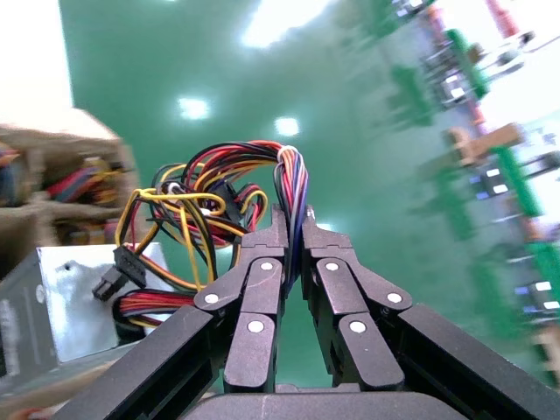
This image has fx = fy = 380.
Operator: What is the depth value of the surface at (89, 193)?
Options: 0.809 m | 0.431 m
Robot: 0.431 m
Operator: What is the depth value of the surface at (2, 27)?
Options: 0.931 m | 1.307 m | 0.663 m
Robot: 0.663 m
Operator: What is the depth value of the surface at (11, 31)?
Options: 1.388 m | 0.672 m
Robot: 0.672 m
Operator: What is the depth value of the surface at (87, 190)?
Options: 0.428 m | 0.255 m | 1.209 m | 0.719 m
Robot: 0.428 m
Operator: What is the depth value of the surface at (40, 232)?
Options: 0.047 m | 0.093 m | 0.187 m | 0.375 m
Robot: 0.375 m
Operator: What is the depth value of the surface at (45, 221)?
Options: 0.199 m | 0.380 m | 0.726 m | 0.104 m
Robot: 0.380 m
